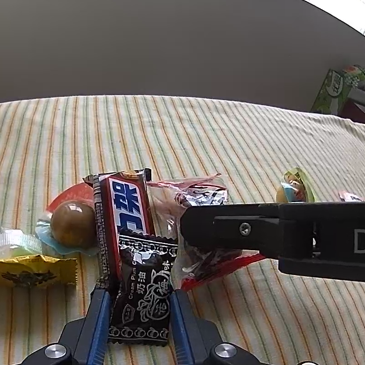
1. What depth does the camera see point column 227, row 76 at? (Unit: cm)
75.6
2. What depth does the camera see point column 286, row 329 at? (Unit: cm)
13.0
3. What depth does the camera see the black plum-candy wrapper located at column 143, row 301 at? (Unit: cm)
11.0
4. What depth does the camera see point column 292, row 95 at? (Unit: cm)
86.9
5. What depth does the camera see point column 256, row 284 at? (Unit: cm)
14.9
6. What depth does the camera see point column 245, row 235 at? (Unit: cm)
10.2
